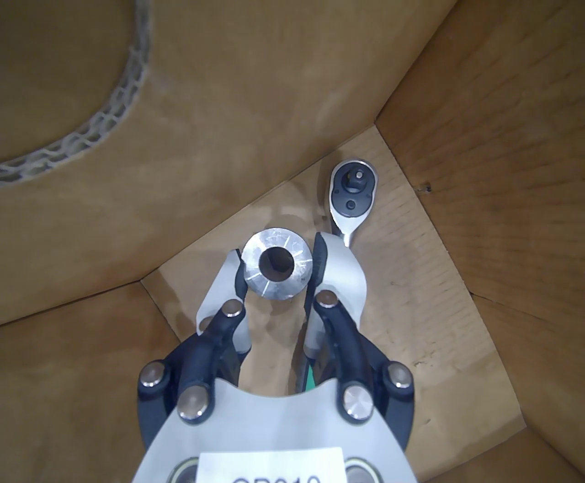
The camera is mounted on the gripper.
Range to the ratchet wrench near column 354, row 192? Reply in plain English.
The ratchet wrench near column 354, row 192 appears at a camera distance of 14.2cm.
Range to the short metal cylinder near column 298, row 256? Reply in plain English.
The short metal cylinder near column 298, row 256 appears at a camera distance of 11.3cm.
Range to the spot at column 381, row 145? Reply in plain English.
The spot at column 381, row 145 appears at a camera distance of 17.1cm.
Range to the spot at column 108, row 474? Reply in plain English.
The spot at column 108, row 474 appears at a camera distance of 10.6cm.
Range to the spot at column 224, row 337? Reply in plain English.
The spot at column 224, row 337 appears at a camera distance of 8.0cm.
